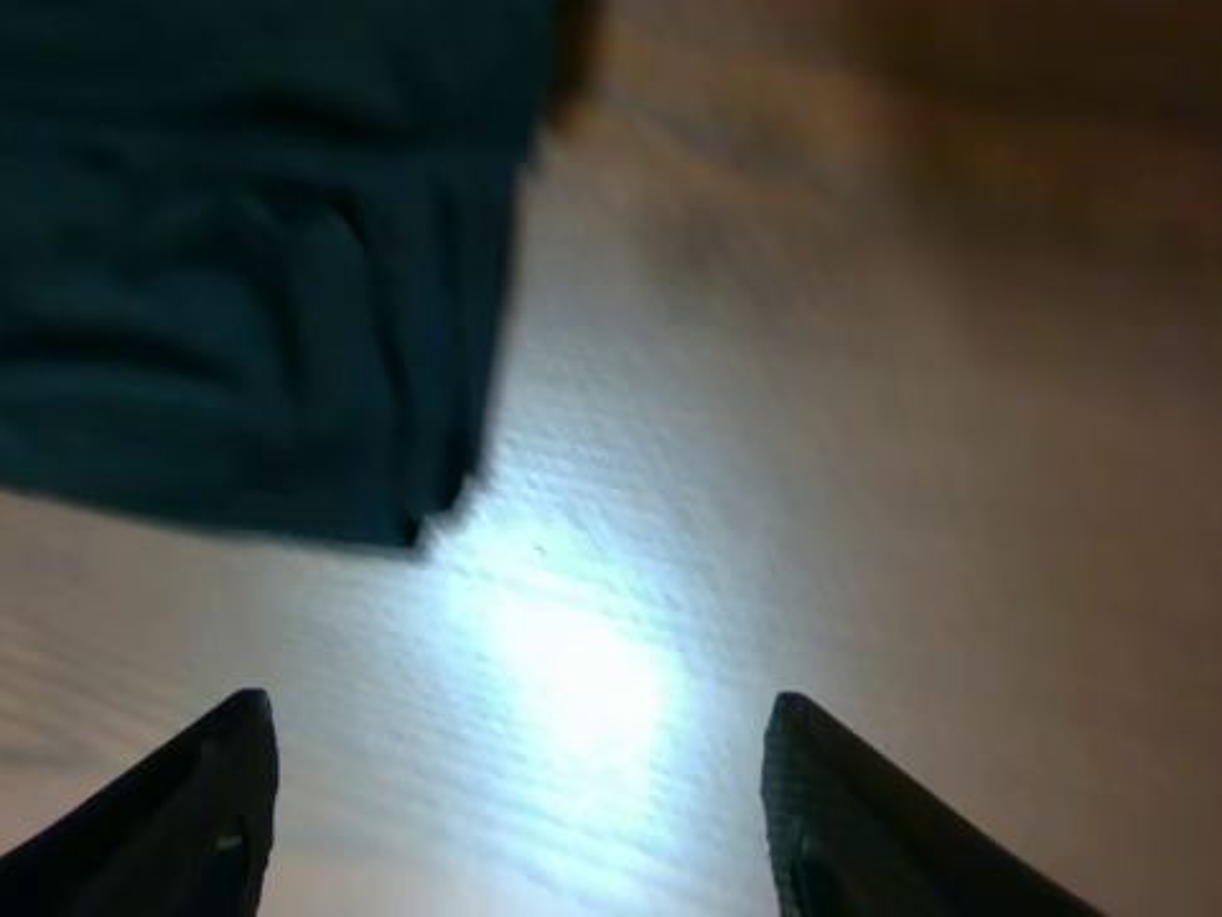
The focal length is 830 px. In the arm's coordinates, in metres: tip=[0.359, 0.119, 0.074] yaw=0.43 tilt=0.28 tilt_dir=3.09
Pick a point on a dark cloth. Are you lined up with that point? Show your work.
Dark cloth: pixel (128, 250)
Going straight down, the gripper lands at: (622, 503)
Gap right in the picture: about -0.113 m
Gap up in the picture: about 0.051 m
Picture right, in the arm's axes = (cos(yaw), sin(yaw)) = (cos(0.43), sin(0.43)) = (0.909, 0.417)
Picture up, in the arm's axes = (-sin(yaw), cos(yaw)) = (-0.417, 0.909)
Move = gap right * picture right + gap up * picture up = -0.113 * (0.909, 0.417) + 0.051 * (-0.417, 0.909) = (-0.124, -0.001) m
Target = tip + move = (0.359, 0.119) + (-0.124, -0.001) = (0.235, 0.118) m
Length of the move = sqrt((-0.124)^2 + (-0.001)^2) = 0.124 m
Lined up (within 0.02 m)? 0.124 >= 0.02, so no
